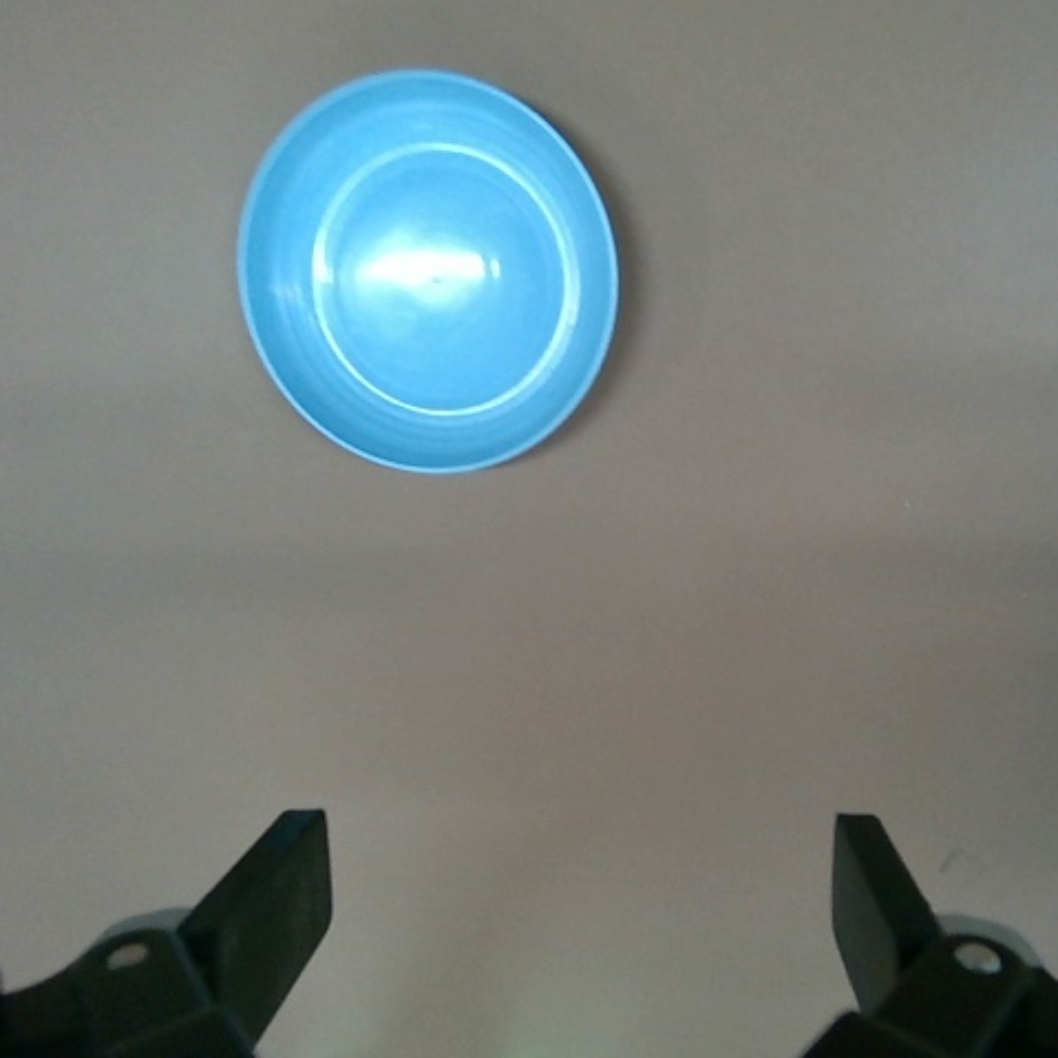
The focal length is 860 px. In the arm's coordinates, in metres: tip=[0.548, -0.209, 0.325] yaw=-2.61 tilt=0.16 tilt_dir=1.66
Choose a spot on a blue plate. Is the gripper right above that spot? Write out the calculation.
Blue plate: pixel (429, 268)
Going straight down, the gripper lands at: (655, 513)
Error right in the picture ≈ -0.119 m
Error up in the picture ≈ 0.136 m
Picture right, in the arm's axes = (cos(yaw), sin(yaw)) = (cos(-2.61), sin(-2.61)) = (-0.862, -0.507)
Picture up, in the arm's axes = (-sin(yaw), cos(yaw)) = (0.507, -0.862)
Move = error right * picture right + error up * picture up = -0.119 * (-0.862, -0.507) + 0.136 * (0.507, -0.862) = (0.172, -0.057) m
Target = tip + move = (0.548, -0.209) + (0.172, -0.057) = (0.720, -0.266) m
Distance to move = sqrt(0.172^2 + (-0.057)^2) = 0.181 m
Lined up (within 0.02 m)? 0.181 >= 0.02, so no
